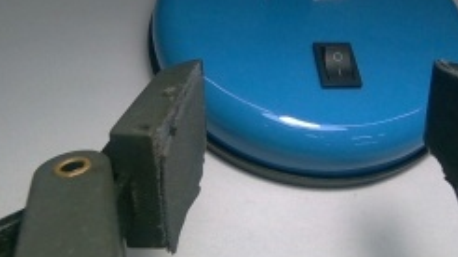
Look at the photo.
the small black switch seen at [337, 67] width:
1.5cm.
